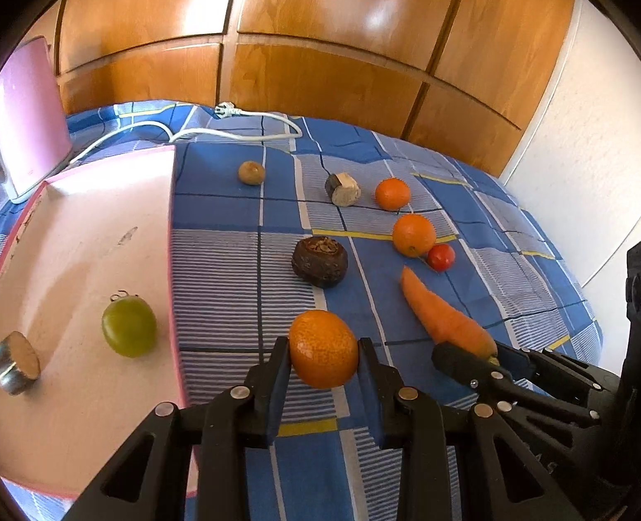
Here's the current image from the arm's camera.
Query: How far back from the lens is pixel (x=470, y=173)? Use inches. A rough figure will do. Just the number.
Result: 19
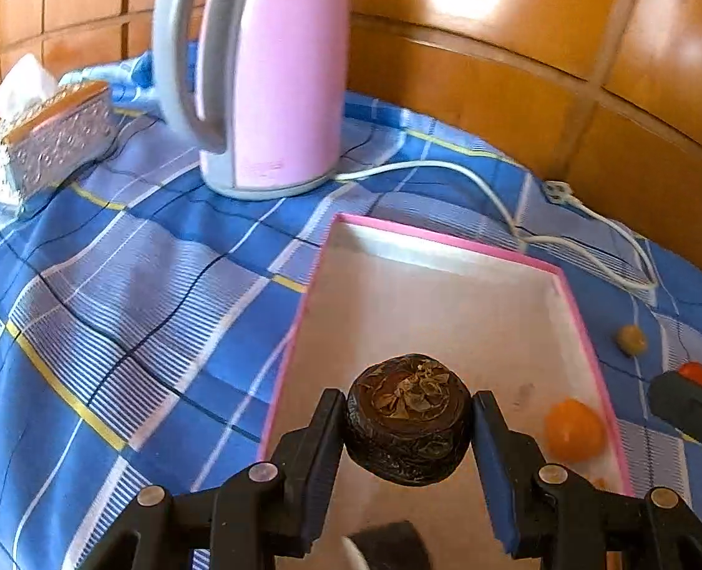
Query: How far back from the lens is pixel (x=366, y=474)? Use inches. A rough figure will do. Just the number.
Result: 7
